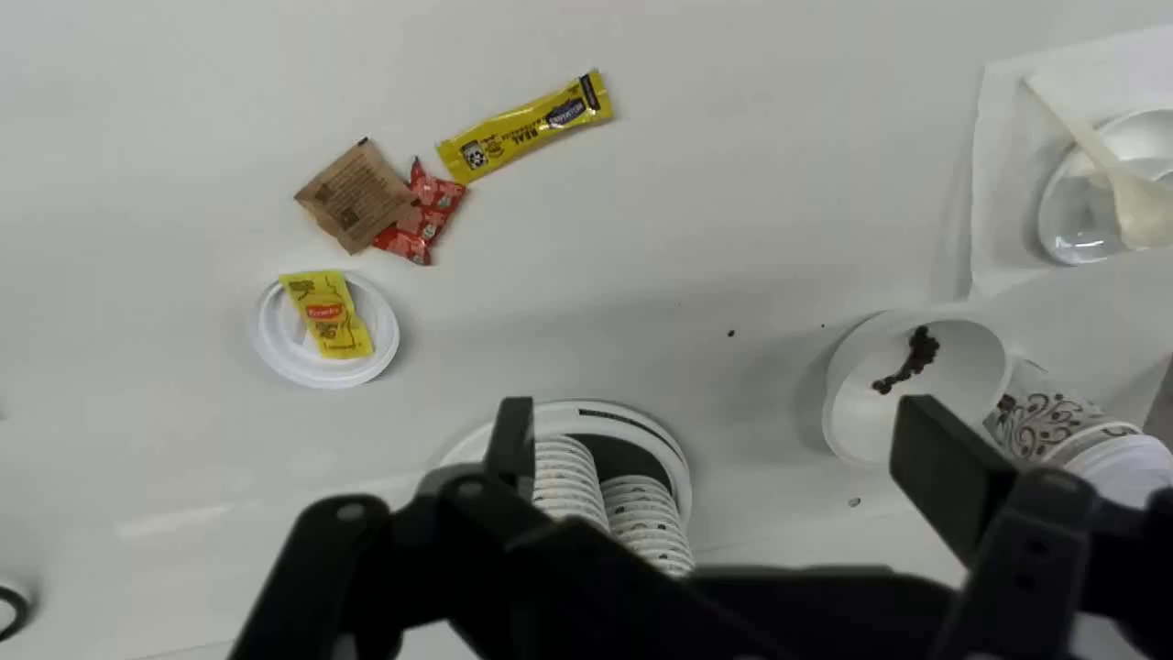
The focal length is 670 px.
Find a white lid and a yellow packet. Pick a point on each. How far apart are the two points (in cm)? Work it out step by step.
White lid: at (275, 338), depth ≈ 45.9 cm
Yellow packet: at (526, 126), depth ≈ 40.4 cm
Difference across the image ≈ 21.8 cm
Depth difference = 45.9 - 40.4 = 5.5 cm
Total distance = √(difference across the image² + depth difference²) = √(21.8² + 5.5²) = 22.5 cm
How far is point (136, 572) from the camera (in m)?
0.58
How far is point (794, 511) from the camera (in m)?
0.67
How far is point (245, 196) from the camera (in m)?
0.41
